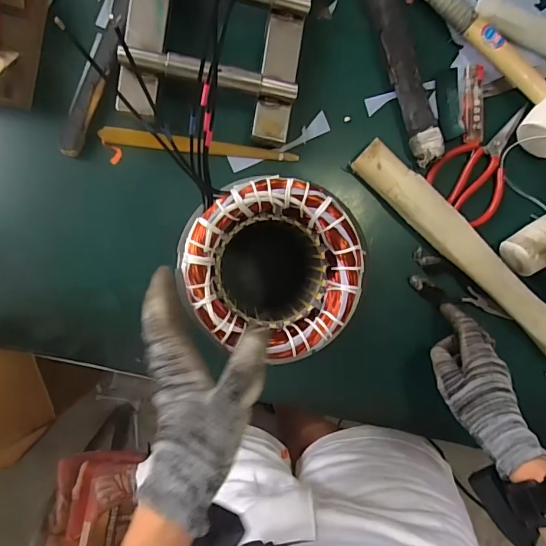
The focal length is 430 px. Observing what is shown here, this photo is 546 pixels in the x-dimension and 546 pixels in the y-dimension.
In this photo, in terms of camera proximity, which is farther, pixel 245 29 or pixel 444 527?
pixel 245 29

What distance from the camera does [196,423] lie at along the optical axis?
266mm

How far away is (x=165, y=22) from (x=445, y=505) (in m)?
0.58

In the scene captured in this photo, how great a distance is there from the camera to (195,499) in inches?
10.01

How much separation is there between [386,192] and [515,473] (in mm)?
295

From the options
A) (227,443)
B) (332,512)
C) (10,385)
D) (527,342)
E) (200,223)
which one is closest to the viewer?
(227,443)

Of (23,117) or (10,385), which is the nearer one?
(23,117)

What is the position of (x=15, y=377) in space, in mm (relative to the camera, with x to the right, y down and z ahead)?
(-527, 214, 886)

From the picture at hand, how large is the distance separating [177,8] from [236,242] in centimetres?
24.5

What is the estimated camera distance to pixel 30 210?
1.534ft

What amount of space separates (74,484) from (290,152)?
24.26 inches

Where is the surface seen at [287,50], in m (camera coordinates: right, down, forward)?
(0.015, -0.236, 0.459)

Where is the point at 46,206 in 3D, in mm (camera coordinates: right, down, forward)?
(-246, -72, 469)

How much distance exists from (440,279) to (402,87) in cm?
22.1

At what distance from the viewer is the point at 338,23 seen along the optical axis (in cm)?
48.5

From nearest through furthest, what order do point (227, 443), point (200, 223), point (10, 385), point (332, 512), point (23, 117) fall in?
point (227, 443) < point (200, 223) < point (332, 512) < point (23, 117) < point (10, 385)

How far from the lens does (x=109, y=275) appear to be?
1.615 feet

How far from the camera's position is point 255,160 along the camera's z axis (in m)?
0.48

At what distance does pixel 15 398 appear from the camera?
88.2cm

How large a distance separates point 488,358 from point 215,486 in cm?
30.9

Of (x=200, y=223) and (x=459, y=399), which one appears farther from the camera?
(x=459, y=399)

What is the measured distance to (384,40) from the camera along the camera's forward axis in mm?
470

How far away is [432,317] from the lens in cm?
50.1
